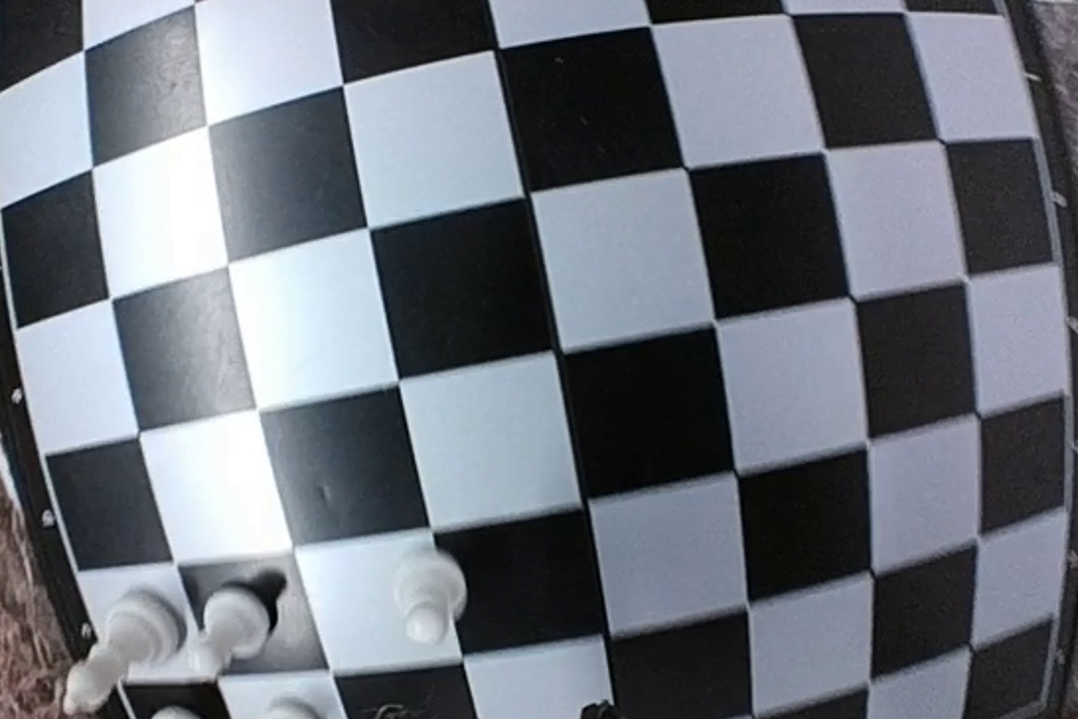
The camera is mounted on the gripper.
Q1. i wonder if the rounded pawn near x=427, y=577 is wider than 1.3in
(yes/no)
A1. no

